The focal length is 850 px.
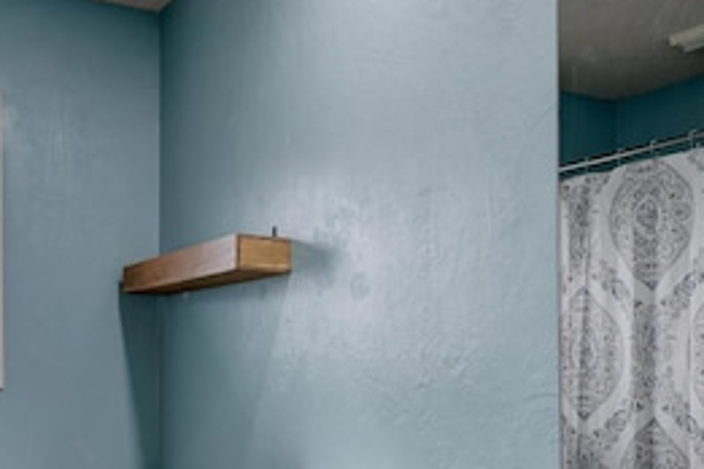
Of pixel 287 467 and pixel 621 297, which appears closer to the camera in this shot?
pixel 621 297

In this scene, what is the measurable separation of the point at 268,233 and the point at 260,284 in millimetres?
159

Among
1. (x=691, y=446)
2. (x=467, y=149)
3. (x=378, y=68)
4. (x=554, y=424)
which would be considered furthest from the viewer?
(x=378, y=68)

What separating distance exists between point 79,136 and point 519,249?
84.7 inches

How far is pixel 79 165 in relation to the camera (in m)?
3.21

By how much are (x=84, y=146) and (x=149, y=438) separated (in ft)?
3.68

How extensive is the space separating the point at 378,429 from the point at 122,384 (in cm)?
157

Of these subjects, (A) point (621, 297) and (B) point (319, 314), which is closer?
(A) point (621, 297)

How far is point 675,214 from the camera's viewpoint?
1315 millimetres

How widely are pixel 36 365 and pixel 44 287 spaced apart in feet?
0.94

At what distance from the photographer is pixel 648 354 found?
1.32 m

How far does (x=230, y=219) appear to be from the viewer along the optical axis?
2760 millimetres

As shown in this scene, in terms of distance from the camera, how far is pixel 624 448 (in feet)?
4.33

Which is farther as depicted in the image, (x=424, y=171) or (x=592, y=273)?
(x=424, y=171)

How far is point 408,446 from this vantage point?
1806 mm

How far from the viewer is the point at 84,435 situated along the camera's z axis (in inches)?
121

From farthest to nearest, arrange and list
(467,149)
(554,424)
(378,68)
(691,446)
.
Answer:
1. (378,68)
2. (467,149)
3. (554,424)
4. (691,446)

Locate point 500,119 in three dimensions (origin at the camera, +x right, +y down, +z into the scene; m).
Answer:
(0.28, -0.20, 1.66)

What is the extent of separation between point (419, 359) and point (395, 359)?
0.09 m

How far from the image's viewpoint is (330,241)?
2.19 m

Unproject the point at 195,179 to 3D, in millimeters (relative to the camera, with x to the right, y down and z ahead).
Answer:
(-552, -180, 3042)

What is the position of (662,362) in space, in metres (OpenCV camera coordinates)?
(0.47, 0.20, 1.30)

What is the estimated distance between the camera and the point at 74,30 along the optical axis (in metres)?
3.27
